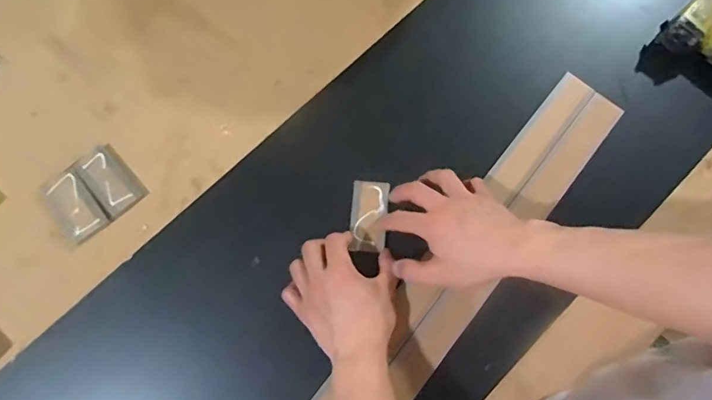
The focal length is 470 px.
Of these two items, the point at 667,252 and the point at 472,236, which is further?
the point at 472,236

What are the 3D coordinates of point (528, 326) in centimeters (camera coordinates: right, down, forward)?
(19.0, 13.9, 50.5)

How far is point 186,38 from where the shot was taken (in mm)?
578

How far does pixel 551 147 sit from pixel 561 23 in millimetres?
178

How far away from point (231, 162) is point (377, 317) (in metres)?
0.252

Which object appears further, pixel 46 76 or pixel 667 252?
pixel 46 76

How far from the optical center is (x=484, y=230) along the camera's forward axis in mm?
426

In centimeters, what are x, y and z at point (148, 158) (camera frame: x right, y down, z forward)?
(-23.8, -4.7, 54.6)

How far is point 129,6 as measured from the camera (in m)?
0.581

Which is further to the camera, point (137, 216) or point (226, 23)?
point (226, 23)

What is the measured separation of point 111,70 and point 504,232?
0.488 meters

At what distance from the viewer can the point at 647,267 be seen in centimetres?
35.5

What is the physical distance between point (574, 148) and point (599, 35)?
16.5 centimetres

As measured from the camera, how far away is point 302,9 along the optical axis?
591 millimetres

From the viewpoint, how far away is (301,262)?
485 mm

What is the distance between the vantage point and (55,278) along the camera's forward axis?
50.7 centimetres

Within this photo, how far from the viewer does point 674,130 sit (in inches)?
22.08

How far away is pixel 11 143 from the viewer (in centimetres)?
54.8

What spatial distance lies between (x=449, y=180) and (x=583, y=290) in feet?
0.550

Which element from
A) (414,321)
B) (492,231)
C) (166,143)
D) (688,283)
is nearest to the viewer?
(688,283)

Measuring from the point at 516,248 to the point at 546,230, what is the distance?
0.030 metres

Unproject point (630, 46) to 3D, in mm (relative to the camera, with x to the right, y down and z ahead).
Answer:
(342, -190, 575)

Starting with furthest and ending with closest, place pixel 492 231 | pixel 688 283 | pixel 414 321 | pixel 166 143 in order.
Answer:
pixel 166 143
pixel 414 321
pixel 492 231
pixel 688 283
